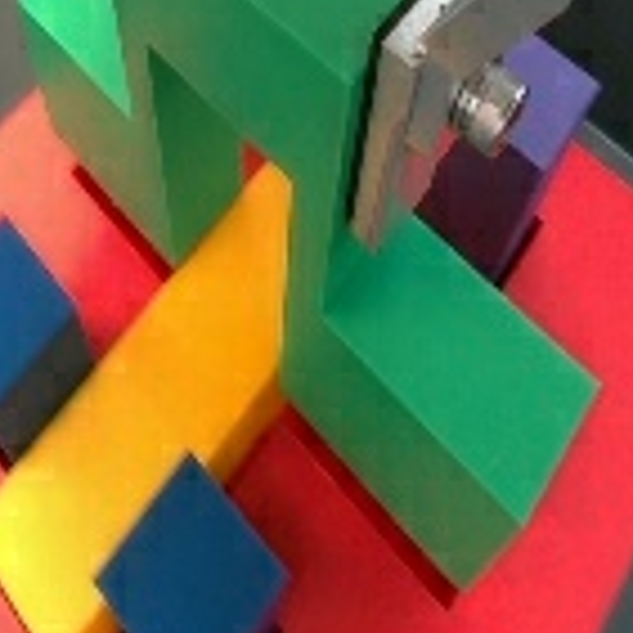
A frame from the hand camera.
Is the spot at pixel (159, 42) further away from the camera than the spot at pixel (347, 460)? (Y/N) Answer: N
Between the spot at pixel (231, 325) and the spot at pixel (159, 42), what's the distance? Answer: About 7.2 cm apart.
What's the depth of the spot at pixel (545, 608) in this frame? Answer: Close to 21.0 cm.
Would you say the spot at pixel (231, 325) is behind the spot at pixel (473, 410), depth-wise, from the camera's view? (Y/N) Answer: Y
Give the 3D distance separating the spot at pixel (545, 608) and the spot at pixel (132, 285). Answer: approx 14.3 cm
Estimate how far from the lens the spot at pixel (213, 325) is. Answer: Approximately 19.8 cm.
I'd like the distance from the camera to the spot at pixel (132, 285). Answer: Around 23.0 cm.
How far are the spot at pixel (347, 460) and the spot at pixel (473, 410) from each other? Answer: They're about 4.7 cm apart.
